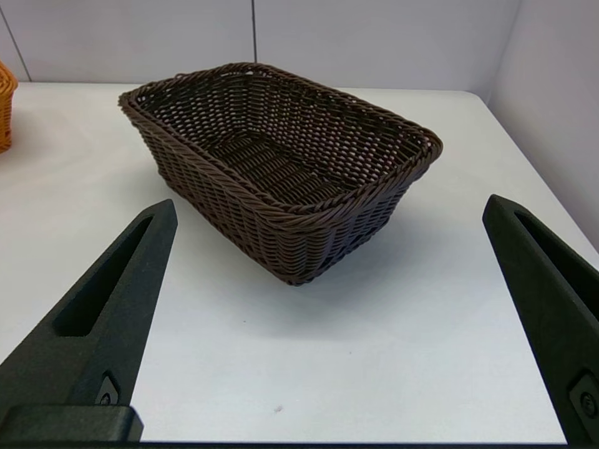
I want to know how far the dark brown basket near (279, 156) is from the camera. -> I'd say 19.6 inches.
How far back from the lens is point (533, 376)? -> It's 11.1 inches away.
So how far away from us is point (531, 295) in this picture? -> It's roughly 3.8 inches from the lens.
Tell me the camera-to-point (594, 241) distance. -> The depth is 17.5 inches.
